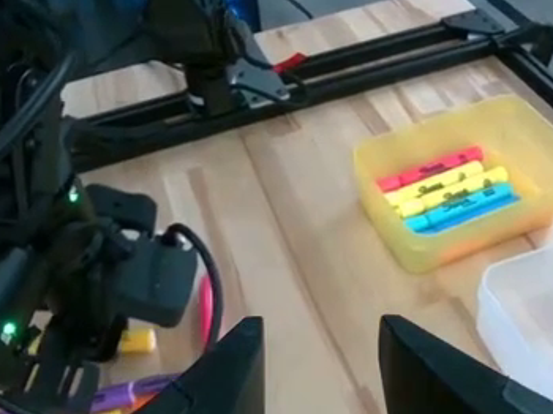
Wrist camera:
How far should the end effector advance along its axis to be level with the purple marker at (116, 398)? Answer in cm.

24.4 centimeters.

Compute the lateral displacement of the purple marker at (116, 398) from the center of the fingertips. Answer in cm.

14.2 centimeters to the left.

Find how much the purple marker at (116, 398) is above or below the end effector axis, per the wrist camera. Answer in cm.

19.3 centimeters down.

